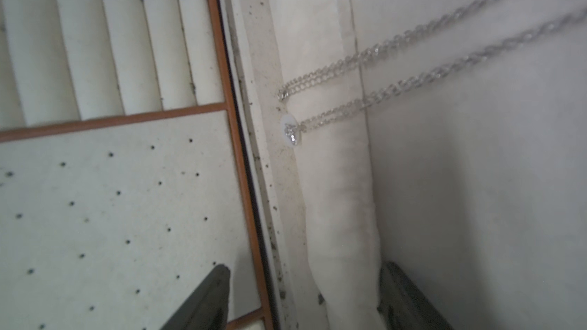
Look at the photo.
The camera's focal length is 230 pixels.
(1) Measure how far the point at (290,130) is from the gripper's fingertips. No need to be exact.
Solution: 57 millimetres
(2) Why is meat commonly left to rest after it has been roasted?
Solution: Resting helps the meat retain its juices when it is carved.
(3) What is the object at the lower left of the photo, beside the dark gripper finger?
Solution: It is a pale panel marked with small dark dots and edged with brownish trim.
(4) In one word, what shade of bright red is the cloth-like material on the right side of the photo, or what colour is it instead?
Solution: White
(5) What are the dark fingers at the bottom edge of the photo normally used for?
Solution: They are normally used for grasping and holding objects.
